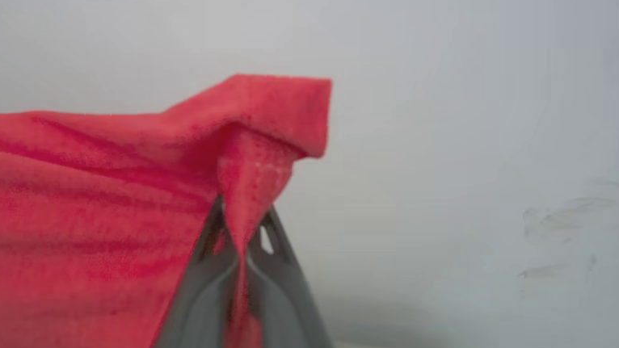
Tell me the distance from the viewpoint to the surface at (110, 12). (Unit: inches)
It's roughly 13.2 inches from the lens.
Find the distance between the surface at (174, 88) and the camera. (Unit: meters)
The depth is 0.381 meters.
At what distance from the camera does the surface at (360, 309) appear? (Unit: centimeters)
58.9 centimeters, roughly.
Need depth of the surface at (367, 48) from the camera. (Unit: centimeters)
The camera is 37.7 centimeters from the surface at (367, 48).
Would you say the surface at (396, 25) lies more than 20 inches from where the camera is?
no
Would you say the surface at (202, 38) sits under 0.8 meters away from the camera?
yes
